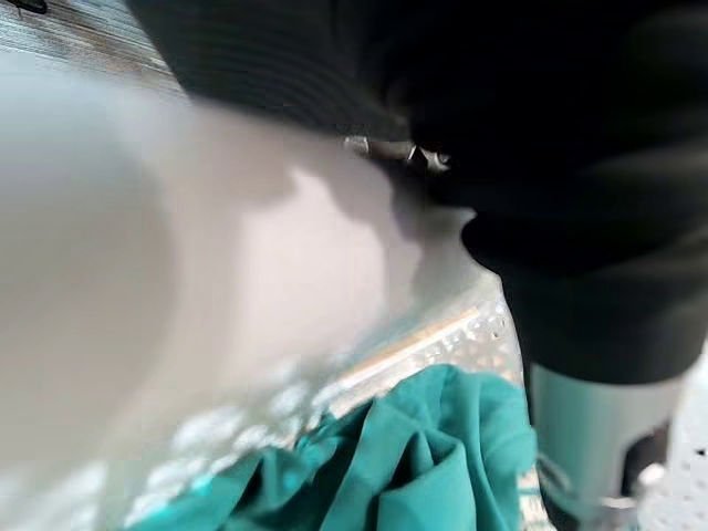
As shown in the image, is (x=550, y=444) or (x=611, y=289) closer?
(x=611, y=289)

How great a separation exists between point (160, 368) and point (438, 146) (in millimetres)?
69

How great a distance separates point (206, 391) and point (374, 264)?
0.166 ft

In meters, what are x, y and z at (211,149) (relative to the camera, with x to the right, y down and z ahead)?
(-0.028, -0.026, 0.065)

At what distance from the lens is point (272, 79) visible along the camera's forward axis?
6.8 centimetres

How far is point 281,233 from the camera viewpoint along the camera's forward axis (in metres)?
0.076

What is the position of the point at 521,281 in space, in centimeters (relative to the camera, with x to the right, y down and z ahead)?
(2.8, -0.1, 6.1)

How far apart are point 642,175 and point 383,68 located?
42 millimetres

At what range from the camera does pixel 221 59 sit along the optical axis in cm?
6.5

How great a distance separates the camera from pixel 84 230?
0.055 meters

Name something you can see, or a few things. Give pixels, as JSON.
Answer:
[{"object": "teal cloth", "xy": [431, 454]}]

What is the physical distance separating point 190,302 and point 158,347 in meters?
0.010

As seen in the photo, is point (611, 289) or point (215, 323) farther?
point (215, 323)

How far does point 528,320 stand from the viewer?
0.065 meters

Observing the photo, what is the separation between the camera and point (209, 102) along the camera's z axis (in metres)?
0.074

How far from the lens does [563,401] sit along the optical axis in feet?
0.224

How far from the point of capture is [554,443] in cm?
7.4
